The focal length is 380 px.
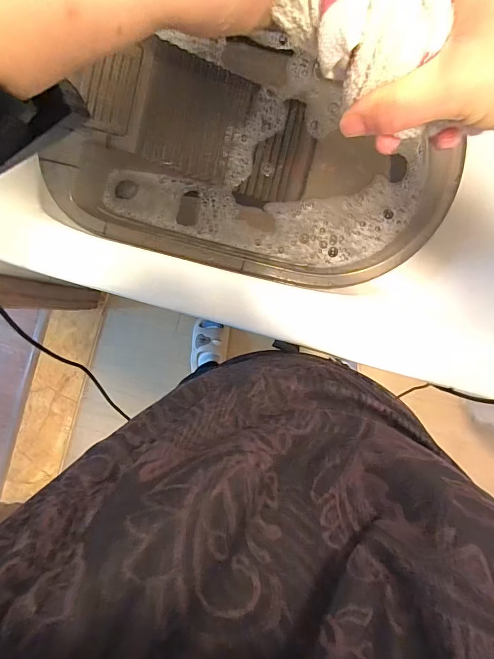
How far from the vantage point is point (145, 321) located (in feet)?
4.32

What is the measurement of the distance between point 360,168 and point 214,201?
0.19m

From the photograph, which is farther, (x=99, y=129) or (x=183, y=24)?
(x=99, y=129)

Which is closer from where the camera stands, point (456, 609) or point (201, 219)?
point (456, 609)

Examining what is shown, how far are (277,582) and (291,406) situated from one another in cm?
12.9

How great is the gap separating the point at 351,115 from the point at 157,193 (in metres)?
0.34

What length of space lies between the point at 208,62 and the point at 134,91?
0.10 metres

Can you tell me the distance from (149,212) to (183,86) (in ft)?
0.51

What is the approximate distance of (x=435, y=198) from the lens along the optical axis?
456 mm

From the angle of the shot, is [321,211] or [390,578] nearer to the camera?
[390,578]

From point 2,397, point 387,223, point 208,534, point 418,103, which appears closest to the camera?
point 208,534

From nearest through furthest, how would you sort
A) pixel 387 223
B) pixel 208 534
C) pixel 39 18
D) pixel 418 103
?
pixel 39 18, pixel 208 534, pixel 418 103, pixel 387 223

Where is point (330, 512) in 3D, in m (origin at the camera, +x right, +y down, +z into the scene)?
(0.039, 0.085, 0.177)

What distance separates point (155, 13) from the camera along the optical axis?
0.441ft

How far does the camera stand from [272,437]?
0.657 ft

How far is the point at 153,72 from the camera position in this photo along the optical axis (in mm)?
448

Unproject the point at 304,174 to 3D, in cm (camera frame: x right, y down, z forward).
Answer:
(7.9, -21.0, 51.4)

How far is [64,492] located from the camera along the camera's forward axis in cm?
16.6

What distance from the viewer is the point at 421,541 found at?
140 mm

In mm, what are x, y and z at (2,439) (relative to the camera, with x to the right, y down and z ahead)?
(-842, 377, 1305)

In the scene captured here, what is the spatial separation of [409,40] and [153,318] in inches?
48.00

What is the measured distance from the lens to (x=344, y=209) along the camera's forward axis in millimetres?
482

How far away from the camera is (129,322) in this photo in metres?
1.31
